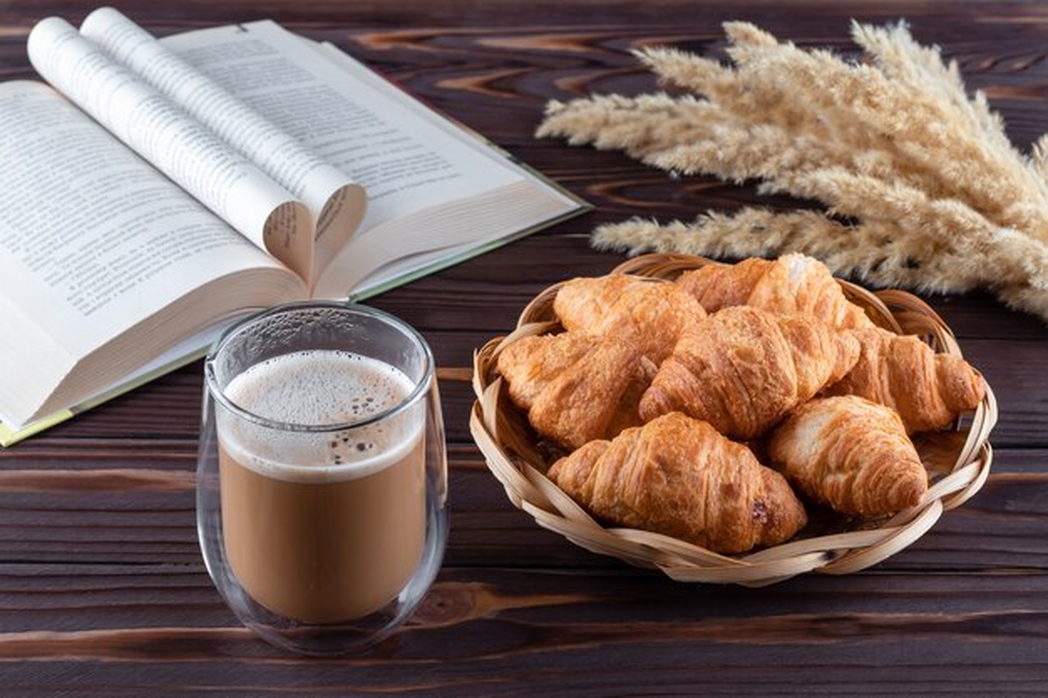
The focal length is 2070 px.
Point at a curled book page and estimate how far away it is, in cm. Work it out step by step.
Position in the image: (173, 144)
Edges: (32, 30), (310, 251)
Apparent span = √((310 − 32)² + (251 − 30)²) = 355 px
Real span ≈ 17.3 cm
Depth = focal length × real span ÷ apparent span = 2070 × 17.3 ÷ 355 = 100.9 cm
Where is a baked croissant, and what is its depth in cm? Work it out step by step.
Position in the image: (683, 486)
Edges: (556, 462), (804, 513)
Apparent span = √((804 − 556)² + (513 − 462)²) = 253 px
Real span ≈ 9.3 cm
Depth = focal length × real span ÷ apparent span = 2070 × 9.3 ÷ 253 = 76.1 cm
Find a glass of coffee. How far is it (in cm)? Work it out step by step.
Position in the image: (320, 474)
Edges: (320, 303), (323, 651)
Apparent span = √((323 − 320)² + (651 − 303)²) = 348 px
Real span ≈ 12.5 cm
Depth = focal length × real span ÷ apparent span = 2070 × 12.5 ÷ 348 = 74.4 cm
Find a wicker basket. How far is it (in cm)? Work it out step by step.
Position in the image: (692, 561)
Edges: (476, 441), (988, 471)
Apparent span = √((988 − 476)² + (471 − 441)²) = 513 px
Real span ≈ 19.3 cm
Depth = focal length × real span ÷ apparent span = 2070 × 19.3 ÷ 513 = 77.9 cm
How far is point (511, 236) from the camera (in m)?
1.037
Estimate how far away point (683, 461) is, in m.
0.761
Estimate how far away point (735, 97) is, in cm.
110.4
